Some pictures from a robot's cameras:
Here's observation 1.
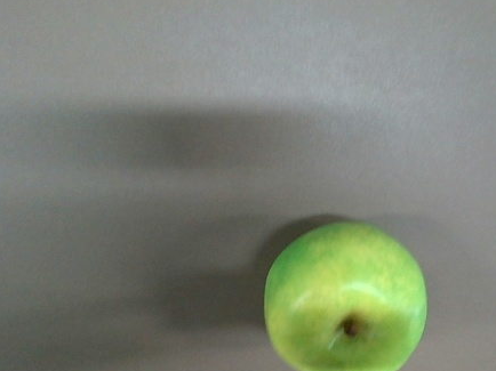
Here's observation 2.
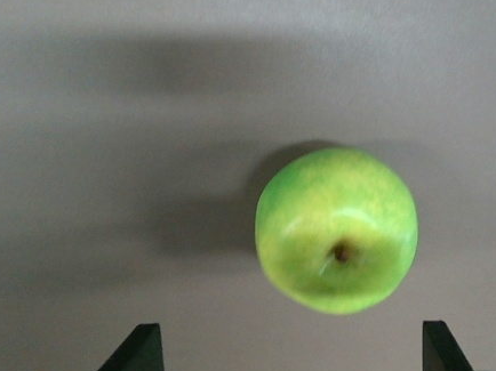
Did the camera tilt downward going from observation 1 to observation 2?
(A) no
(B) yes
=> B
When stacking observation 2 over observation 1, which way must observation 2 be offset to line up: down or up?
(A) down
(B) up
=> A
